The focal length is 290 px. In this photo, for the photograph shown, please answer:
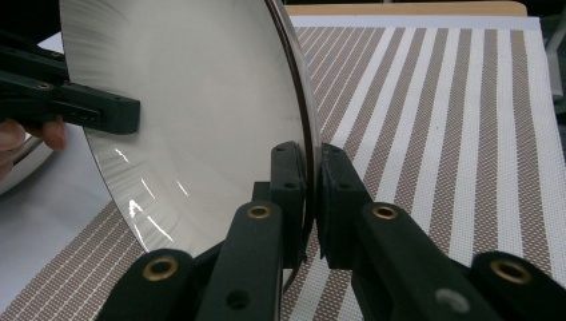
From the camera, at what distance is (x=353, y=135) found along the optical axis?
0.756 feet

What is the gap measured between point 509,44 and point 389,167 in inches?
7.80

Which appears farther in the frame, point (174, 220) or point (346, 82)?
point (346, 82)

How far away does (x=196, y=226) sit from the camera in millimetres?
168

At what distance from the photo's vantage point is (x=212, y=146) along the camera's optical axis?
16.3cm

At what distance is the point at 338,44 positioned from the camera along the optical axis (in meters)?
0.34

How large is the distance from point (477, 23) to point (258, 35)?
1.037ft

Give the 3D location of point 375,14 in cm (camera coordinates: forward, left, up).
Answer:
(39.9, -12.9, 20.2)

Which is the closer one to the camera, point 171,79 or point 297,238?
point 297,238

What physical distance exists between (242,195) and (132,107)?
0.09 m

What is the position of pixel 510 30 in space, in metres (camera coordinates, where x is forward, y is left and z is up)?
(0.294, -0.232, 0.133)

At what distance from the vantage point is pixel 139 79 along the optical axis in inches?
7.02

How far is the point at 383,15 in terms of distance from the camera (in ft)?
1.22

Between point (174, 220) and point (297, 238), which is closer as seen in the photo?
point (297, 238)

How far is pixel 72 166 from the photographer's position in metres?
0.27

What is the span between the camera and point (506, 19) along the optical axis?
308 mm

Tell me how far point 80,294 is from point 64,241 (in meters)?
0.05

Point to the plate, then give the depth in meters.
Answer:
[200, 100], 0.160 meters
